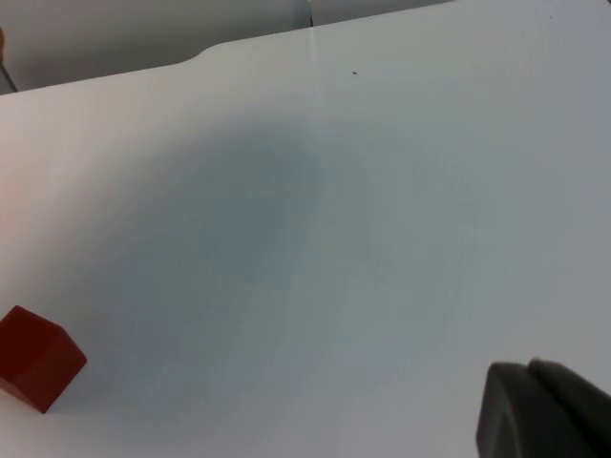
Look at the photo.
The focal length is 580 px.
**Relative to the camera, is the spot at (103,271) farther off than the spot at (573,33)?**
no

**From this vantage point, how far off is the spot at (382,394)? In centimetres, please. Digits only.**
39.8

**Compute the depth of the spot at (386,406) in camera coordinates. In centimetres, please. Digits only.**
39.2

**What's nearer the camera in this picture, the spot at (38,321) or the spot at (115,281)?**
spot at (38,321)

**Work out how far the spot at (93,96) is from the camera's viewpoint. In centimetres, please. Digits only.**
69.3

**Estimate how far the spot at (386,406) lies from the spot at (382,394) in the physical scene. In centimetres, please. Digits only.**
0.9

**how far apart the spot at (38,321) and the spot at (93,96)
In centimetres, please. Digits only.**
36.7

**Could you work out the distance between the spot at (103,271) and the spot at (573,33)? In centimetres, please. Digits only.**
57.0

